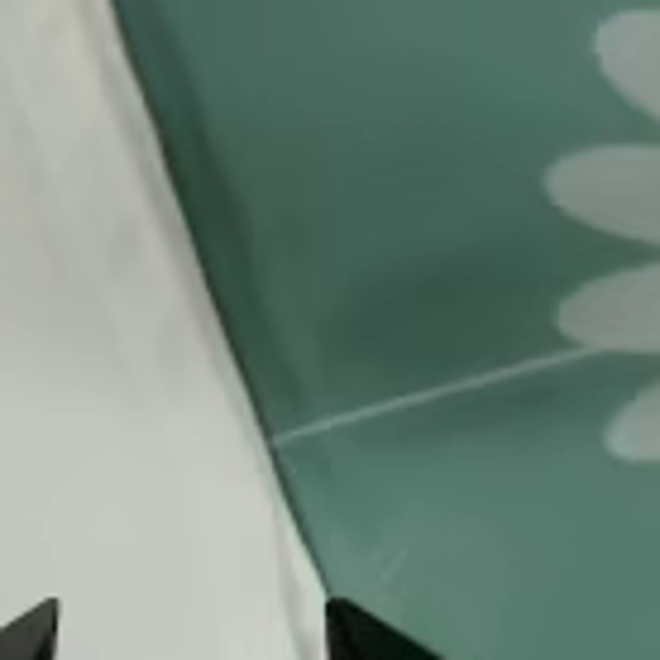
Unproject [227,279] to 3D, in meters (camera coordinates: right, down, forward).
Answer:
(-0.020, -0.010, 0.210)

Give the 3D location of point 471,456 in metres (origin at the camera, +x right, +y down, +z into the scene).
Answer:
(0.025, 0.023, 0.201)

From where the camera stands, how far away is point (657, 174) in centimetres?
17.1

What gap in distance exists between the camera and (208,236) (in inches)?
8.21

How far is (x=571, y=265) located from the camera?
181 mm

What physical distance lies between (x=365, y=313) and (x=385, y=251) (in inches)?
0.49

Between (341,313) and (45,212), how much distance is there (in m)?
0.07

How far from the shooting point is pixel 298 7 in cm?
18.5

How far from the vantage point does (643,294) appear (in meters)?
0.18

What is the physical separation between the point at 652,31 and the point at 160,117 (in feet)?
0.28

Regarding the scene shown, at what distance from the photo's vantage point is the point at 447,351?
0.20 meters

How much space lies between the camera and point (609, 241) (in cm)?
17.7

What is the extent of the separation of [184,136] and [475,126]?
0.05 m

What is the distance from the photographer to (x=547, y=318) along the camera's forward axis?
0.18 m

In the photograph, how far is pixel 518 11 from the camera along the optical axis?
170 millimetres

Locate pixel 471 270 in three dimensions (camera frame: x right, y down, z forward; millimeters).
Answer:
(23, -10, 188)

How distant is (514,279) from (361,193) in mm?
29

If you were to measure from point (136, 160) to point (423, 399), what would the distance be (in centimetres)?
7.0
